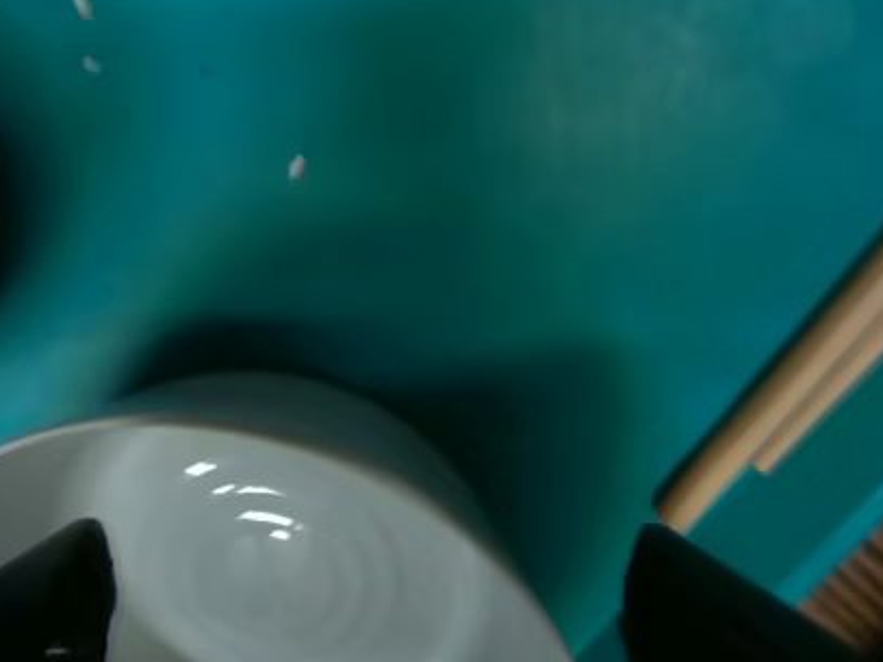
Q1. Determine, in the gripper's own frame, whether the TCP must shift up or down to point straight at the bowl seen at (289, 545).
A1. Down.

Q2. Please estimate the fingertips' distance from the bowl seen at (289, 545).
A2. 0.059 metres.

